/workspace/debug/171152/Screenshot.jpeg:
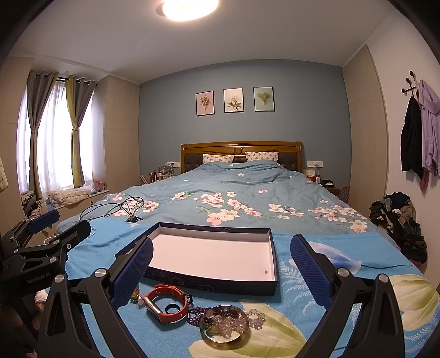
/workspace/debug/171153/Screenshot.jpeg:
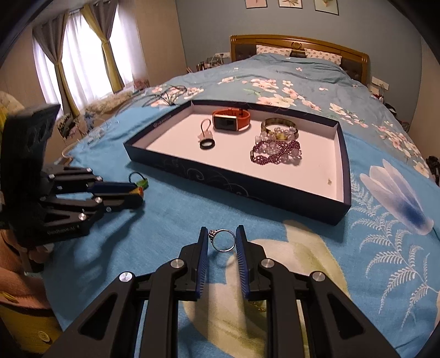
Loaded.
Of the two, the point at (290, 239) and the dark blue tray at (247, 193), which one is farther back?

dark blue tray at (247, 193)

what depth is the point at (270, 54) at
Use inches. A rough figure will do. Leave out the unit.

55

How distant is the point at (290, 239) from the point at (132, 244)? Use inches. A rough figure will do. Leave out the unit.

6

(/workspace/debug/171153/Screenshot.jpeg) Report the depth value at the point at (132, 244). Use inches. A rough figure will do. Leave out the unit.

6

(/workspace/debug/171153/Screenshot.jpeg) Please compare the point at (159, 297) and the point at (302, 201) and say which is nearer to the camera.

point at (159, 297)

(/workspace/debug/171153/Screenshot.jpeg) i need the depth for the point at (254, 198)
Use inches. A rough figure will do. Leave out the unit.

6

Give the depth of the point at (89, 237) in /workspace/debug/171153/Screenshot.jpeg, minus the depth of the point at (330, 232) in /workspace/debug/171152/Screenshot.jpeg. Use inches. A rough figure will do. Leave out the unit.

-15

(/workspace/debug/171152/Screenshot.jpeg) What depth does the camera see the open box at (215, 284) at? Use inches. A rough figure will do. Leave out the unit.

9

